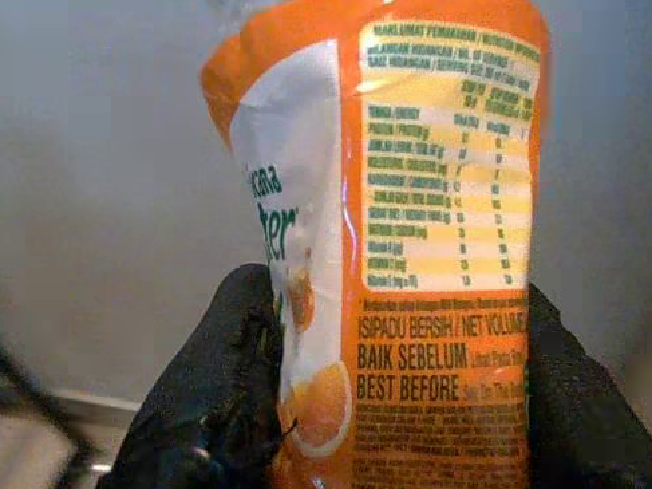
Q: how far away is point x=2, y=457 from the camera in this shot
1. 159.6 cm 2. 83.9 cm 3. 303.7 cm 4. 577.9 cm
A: 2
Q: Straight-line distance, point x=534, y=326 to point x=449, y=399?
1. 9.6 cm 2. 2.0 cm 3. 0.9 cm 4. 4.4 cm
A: 2
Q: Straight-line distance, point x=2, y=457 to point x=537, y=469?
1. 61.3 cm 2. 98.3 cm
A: 2
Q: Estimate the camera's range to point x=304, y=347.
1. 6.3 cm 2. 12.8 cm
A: 1
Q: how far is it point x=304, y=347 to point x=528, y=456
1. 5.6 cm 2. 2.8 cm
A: 2
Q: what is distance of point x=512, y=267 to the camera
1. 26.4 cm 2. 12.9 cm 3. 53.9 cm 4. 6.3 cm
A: 4
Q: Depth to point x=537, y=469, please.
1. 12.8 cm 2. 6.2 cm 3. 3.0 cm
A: 2
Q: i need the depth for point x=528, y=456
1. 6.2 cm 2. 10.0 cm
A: 1
